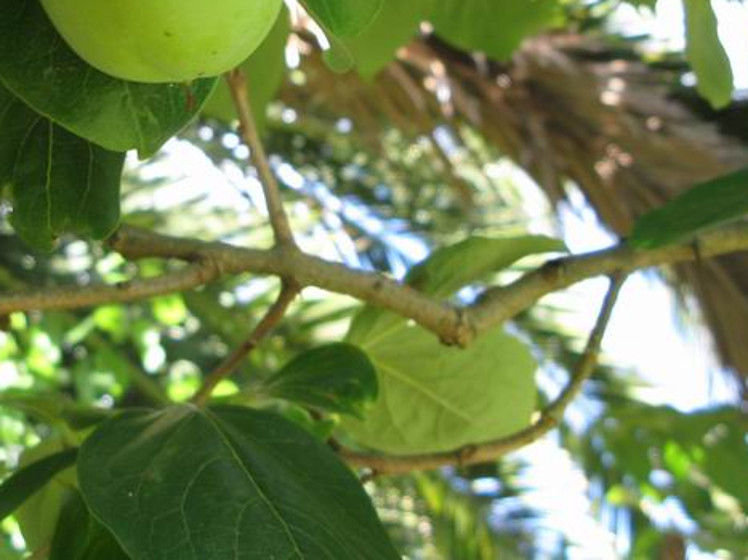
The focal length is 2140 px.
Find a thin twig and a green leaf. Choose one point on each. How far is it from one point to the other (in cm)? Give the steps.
Thin twig: pixel (510, 440), depth ≈ 62.1 cm
Green leaf: pixel (52, 56), depth ≈ 48.8 cm
Difference in the image plane ≈ 16.0 cm
Depth difference = 62.1 - 48.8 = 13.3 cm
Distance = √(difference in the image plane² + depth difference²) = √(16.0² + 13.3²) = 20.8 cm
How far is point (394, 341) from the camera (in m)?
0.68
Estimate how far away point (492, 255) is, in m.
0.66
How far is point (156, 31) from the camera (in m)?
0.44
